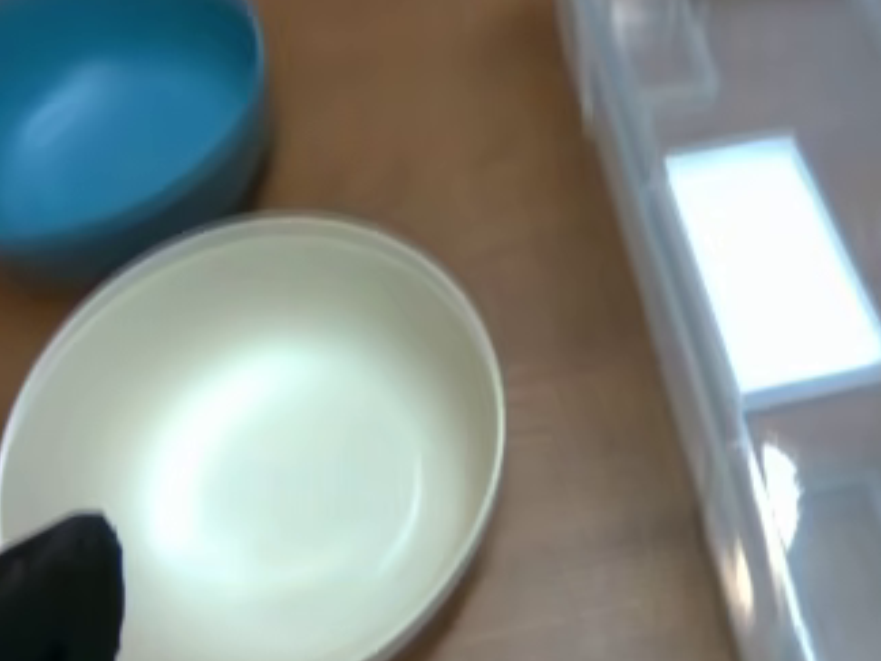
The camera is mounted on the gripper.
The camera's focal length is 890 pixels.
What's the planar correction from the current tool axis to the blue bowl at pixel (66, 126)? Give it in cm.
24.9 left, 6.8 down

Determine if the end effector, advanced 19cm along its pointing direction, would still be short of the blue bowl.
yes

